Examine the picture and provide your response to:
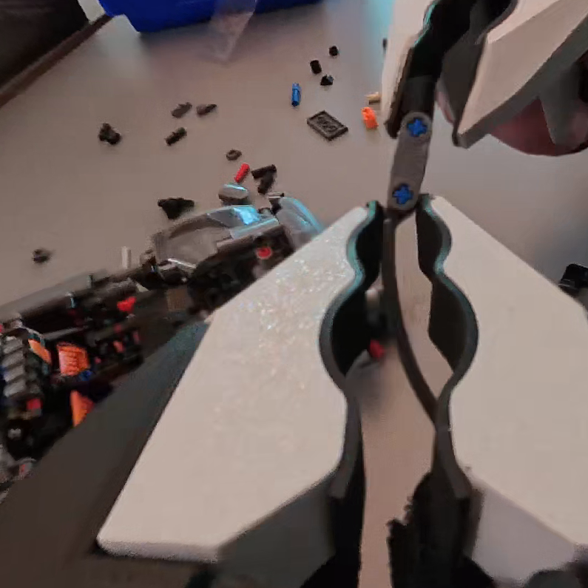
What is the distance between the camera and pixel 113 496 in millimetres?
74

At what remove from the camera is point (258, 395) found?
0.084 m

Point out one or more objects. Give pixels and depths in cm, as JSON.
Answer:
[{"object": "grey table", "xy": [575, 202], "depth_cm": 30.7}]

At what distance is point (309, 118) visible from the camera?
42.7 cm

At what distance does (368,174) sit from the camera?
0.374m

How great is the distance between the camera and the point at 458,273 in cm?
10.2

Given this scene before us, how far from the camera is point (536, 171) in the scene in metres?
0.330

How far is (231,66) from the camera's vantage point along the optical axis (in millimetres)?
513

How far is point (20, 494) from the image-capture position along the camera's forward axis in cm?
7.7
